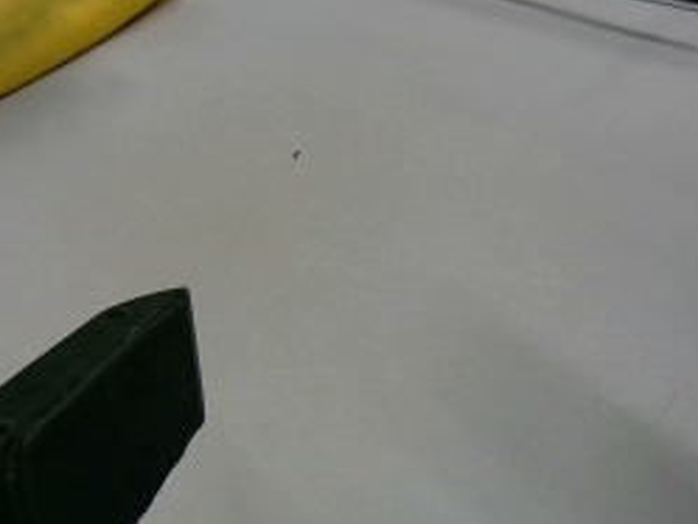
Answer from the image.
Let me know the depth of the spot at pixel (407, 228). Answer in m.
0.202m.
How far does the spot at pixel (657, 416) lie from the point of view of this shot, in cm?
13.4cm.
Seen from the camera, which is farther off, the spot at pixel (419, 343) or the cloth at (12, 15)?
The cloth at (12, 15).
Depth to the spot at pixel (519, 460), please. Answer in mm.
141mm.
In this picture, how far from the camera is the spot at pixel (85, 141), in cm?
32.3cm.
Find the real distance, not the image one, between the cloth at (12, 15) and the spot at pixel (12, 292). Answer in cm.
20.7cm.
